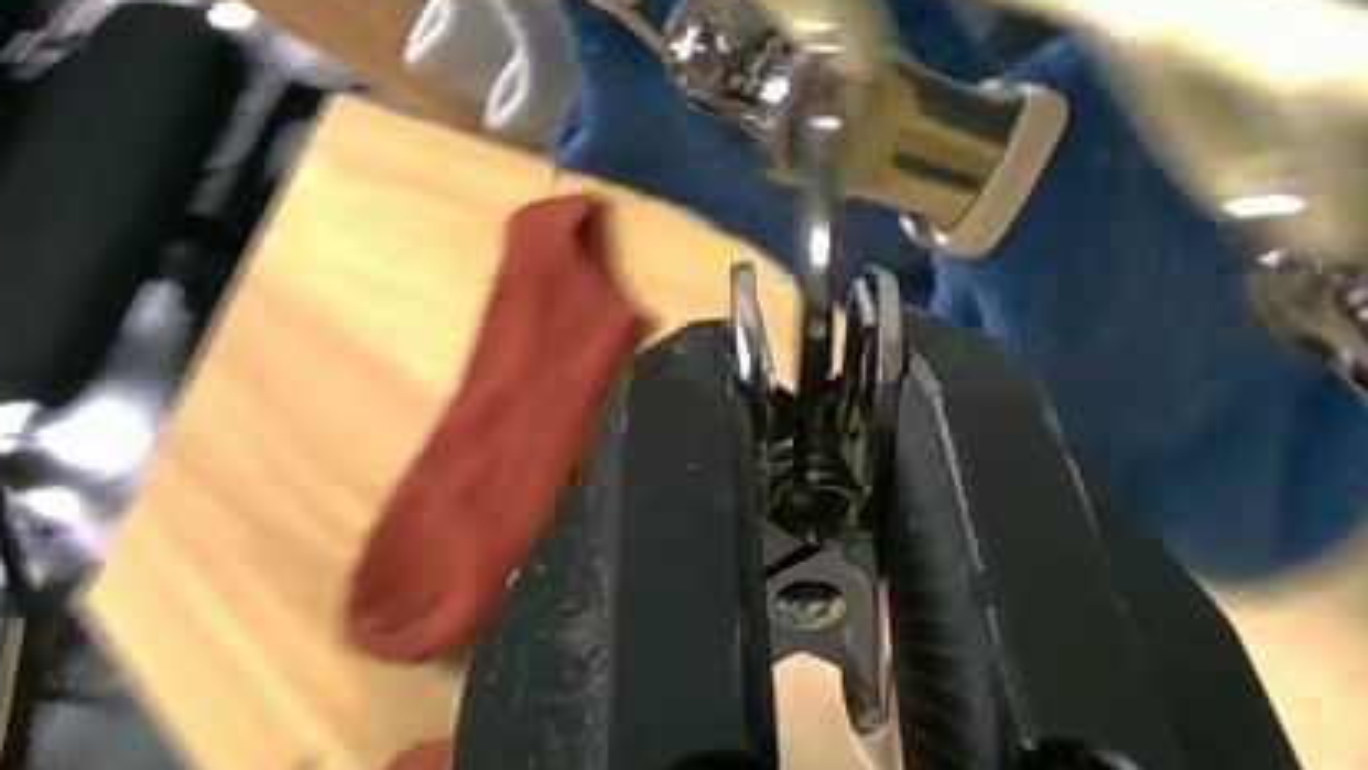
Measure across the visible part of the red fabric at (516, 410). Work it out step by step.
True span ≈ 18.3 cm
Opposite edges: (408, 658), (603, 213)
Span in pixels = sqrt((603 - 408)^2 + (658 - 213)^2) = 486 px
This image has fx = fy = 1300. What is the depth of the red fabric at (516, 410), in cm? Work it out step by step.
Distance from the camera = focal length * true span / span in pixels = 1300 * 18.3 / 486 = 49.0 cm
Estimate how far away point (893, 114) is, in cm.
10.2
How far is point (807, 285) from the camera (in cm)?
10.0
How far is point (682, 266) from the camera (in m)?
0.482
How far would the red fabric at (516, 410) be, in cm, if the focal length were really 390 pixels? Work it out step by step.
Distance from the camera = focal length * true span / span in pixels = 390 * 18.3 / 486 = 14.7 cm
